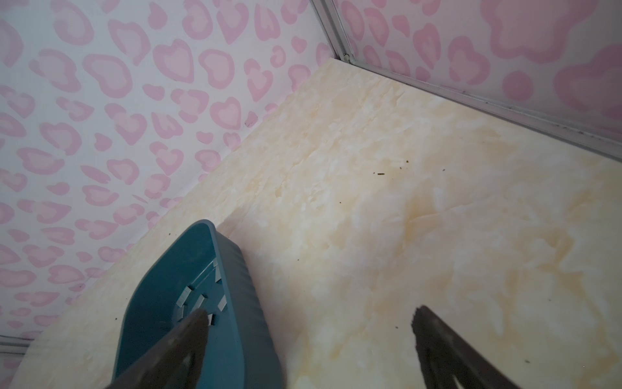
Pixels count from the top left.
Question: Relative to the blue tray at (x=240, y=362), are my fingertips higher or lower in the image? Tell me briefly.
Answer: The fingertips are higher in the image.

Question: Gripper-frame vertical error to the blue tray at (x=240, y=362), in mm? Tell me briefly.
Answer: Go 85 millimeters down.

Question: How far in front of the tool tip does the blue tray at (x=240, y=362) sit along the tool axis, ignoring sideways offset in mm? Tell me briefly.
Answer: Close to 29 millimeters.

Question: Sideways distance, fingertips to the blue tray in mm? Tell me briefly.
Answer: That's 48 millimeters left.

